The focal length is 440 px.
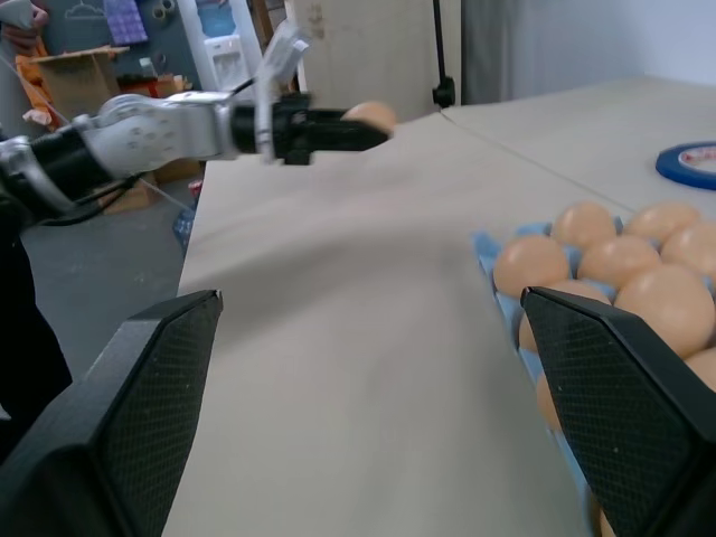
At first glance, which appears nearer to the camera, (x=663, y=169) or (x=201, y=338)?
(x=201, y=338)

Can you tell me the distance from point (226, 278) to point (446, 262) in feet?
0.599

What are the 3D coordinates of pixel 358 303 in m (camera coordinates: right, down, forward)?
(0.005, 0.025, 0.315)

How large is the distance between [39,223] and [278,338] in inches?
9.25

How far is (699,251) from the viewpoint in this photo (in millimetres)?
234

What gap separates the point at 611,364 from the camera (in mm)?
71

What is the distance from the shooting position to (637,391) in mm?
65

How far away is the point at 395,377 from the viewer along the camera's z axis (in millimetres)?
249

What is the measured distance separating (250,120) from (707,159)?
0.448 metres

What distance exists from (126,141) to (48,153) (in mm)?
60

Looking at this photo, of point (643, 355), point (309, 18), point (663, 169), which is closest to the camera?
point (643, 355)

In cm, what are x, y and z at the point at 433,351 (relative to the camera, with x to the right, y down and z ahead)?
(4.9, 5.0, 26.3)

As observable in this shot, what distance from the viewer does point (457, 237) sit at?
0.371 meters

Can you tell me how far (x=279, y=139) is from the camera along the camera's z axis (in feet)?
1.137

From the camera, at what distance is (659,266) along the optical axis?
0.688 ft

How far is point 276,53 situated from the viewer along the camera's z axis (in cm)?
34.1

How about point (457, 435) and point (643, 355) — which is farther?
point (457, 435)

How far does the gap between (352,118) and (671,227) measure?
9.16 inches

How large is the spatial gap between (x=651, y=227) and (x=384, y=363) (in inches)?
7.27

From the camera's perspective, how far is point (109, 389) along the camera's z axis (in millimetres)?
60

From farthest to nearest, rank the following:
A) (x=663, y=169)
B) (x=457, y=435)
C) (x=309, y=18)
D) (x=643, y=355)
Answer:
(x=309, y=18) → (x=663, y=169) → (x=457, y=435) → (x=643, y=355)

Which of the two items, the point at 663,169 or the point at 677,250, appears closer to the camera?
the point at 677,250

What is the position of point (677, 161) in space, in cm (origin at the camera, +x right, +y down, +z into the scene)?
(32.2, -10.5, 43.0)
